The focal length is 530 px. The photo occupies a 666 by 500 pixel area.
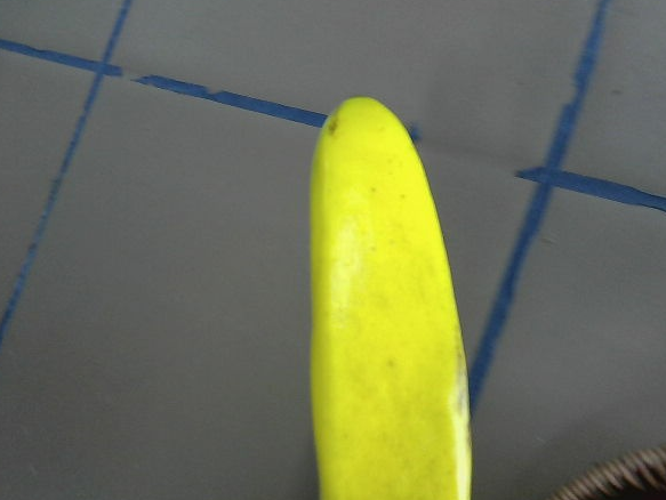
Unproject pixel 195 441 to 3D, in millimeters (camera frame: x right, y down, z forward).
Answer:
(-99, 139, 382)

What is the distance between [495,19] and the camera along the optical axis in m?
0.347

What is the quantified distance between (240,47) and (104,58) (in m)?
0.149

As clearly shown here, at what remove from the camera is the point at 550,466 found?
0.290m

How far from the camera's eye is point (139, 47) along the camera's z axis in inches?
18.54

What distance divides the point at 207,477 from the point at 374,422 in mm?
277

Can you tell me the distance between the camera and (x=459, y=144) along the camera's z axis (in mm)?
342

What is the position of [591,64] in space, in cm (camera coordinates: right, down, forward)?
(15.5, -11.2, 31.8)

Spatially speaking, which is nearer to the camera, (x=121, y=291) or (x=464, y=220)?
(x=464, y=220)

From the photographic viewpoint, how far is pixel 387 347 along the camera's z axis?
0.476 ft

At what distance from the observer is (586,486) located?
0.244 metres

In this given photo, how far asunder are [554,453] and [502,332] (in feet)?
0.232

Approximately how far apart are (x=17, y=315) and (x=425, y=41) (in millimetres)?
418

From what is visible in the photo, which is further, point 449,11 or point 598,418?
point 449,11

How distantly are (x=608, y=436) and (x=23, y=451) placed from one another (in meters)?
0.448

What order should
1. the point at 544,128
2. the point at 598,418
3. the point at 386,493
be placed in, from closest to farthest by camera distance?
the point at 386,493
the point at 598,418
the point at 544,128

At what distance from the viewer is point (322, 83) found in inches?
15.36

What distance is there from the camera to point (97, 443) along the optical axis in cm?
41.7

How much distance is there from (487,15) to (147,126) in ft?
0.928

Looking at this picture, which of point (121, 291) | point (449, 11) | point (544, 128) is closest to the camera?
point (544, 128)

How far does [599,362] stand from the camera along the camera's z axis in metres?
0.290

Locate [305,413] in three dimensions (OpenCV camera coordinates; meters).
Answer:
(-0.018, 0.110, 0.352)

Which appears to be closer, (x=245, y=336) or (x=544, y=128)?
(x=544, y=128)
